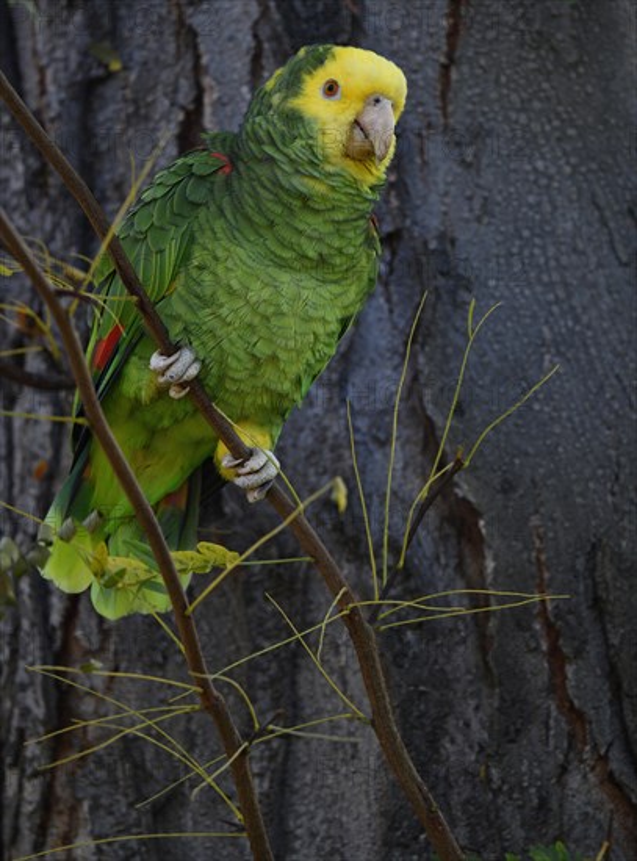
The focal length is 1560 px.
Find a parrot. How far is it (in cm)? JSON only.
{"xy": [229, 309], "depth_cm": 85.1}
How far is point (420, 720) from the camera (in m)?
0.96
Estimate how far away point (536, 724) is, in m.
0.95
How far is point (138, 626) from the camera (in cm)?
97.9
